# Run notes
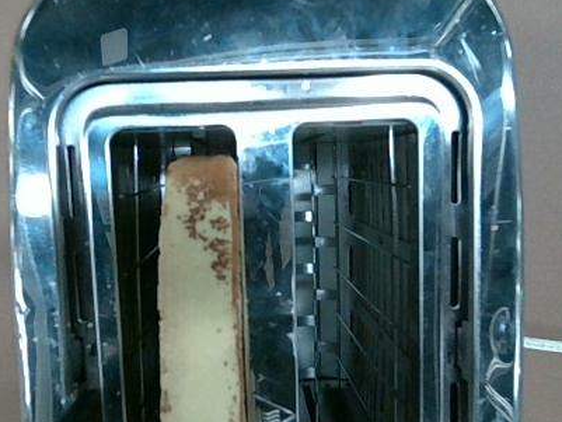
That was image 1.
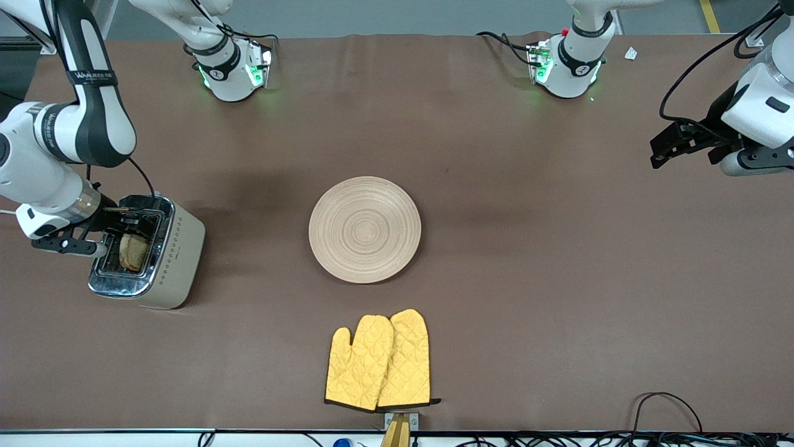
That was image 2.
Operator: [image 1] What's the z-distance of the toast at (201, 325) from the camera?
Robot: 4.9 in
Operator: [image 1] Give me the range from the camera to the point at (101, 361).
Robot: 6.2 in
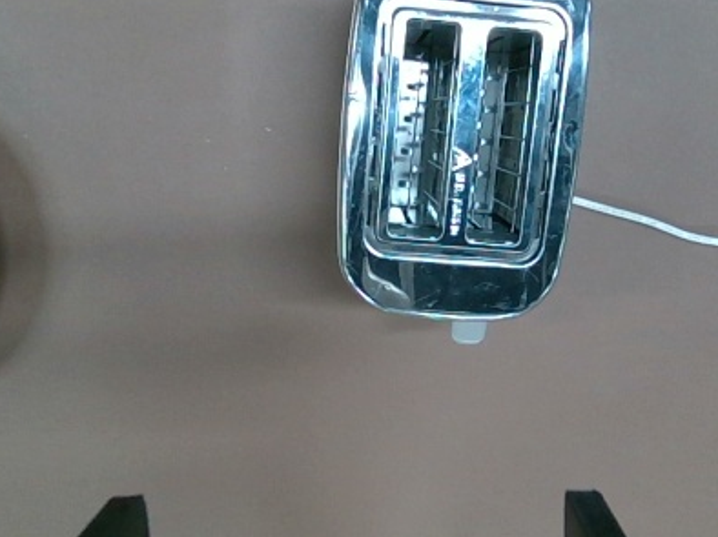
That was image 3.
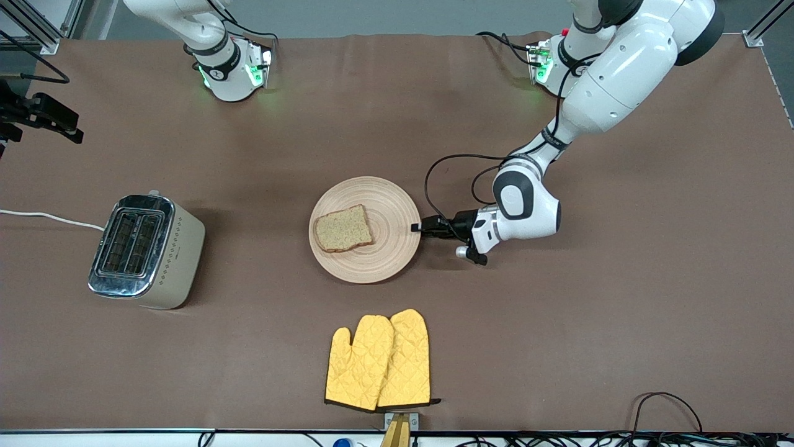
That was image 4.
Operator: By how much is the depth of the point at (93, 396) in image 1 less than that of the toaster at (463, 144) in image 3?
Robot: 12.1 in
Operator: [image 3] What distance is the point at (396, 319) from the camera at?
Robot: 26.1 in
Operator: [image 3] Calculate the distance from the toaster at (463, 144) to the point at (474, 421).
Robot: 12.8 in
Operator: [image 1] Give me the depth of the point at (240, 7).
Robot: 5.9 in
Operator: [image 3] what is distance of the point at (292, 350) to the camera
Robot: 26.4 in
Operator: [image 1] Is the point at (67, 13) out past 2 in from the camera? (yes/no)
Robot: yes
